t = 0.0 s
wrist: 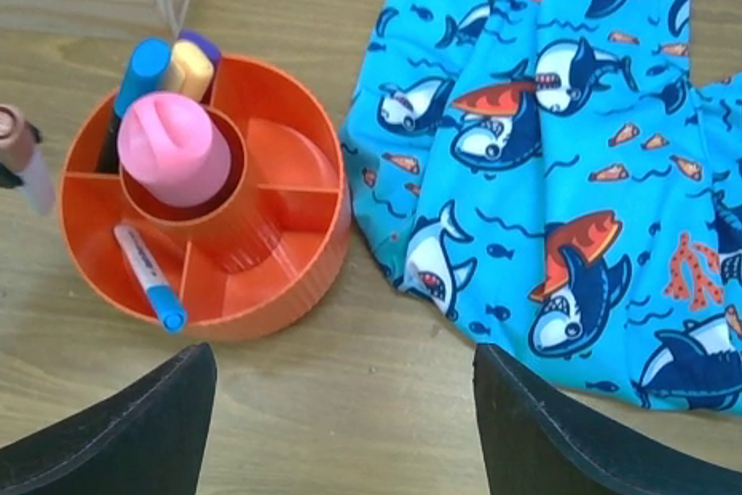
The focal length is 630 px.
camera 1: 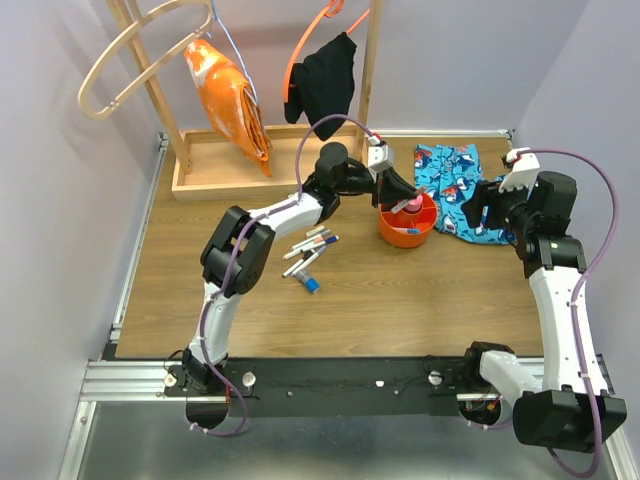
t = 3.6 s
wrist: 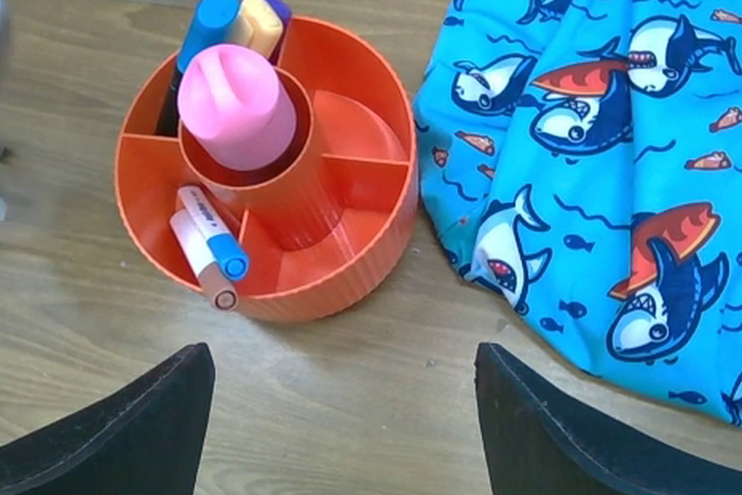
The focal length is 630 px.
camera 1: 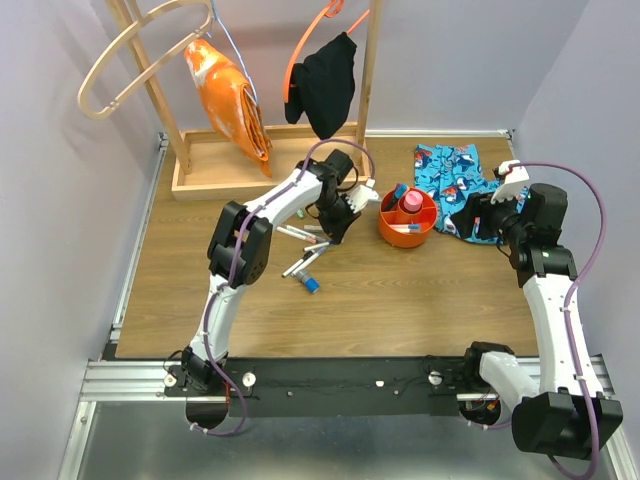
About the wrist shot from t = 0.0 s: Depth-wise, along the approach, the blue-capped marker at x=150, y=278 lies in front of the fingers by 12.1cm.
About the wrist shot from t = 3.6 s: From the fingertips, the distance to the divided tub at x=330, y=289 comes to 15.1cm.
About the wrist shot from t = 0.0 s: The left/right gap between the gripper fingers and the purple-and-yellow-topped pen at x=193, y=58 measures 7.5cm to the left.
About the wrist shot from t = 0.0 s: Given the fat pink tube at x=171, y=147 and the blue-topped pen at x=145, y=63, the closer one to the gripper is the fat pink tube.
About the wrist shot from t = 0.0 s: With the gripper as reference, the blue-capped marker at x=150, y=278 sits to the left.
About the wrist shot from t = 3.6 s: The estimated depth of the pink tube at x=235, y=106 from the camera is 23.7cm.
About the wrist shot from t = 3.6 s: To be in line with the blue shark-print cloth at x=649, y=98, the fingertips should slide 15.8cm to the right.
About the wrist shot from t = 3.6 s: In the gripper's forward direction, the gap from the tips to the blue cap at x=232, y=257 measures 10.1cm.
